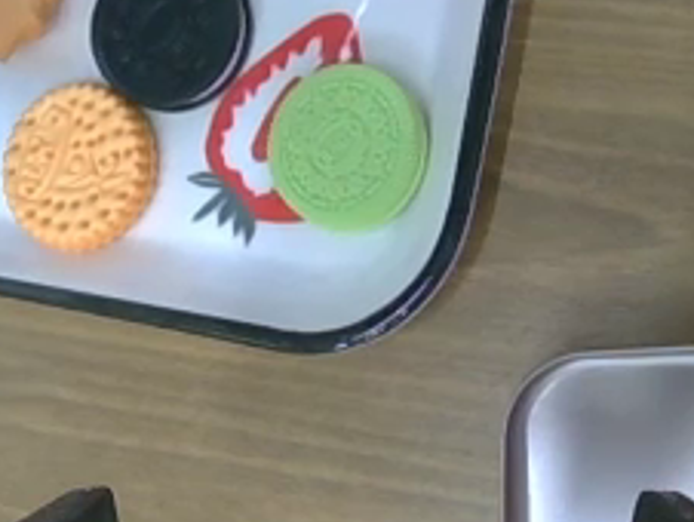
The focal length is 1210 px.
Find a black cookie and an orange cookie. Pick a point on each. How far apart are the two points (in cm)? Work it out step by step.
Black cookie: at (170, 16), depth ≈ 33.7 cm
Orange cookie: at (84, 164), depth ≈ 34.5 cm
Difference across the image ≈ 4.8 cm
Depth difference = 34.5 - 33.7 = 0.8 cm
Straight-line distance = √(difference across the image² + depth difference²) = √(4.8² + 0.8²) = 4.9 cm
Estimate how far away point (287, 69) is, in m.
0.337
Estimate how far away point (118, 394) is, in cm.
35.8
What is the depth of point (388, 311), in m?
0.311
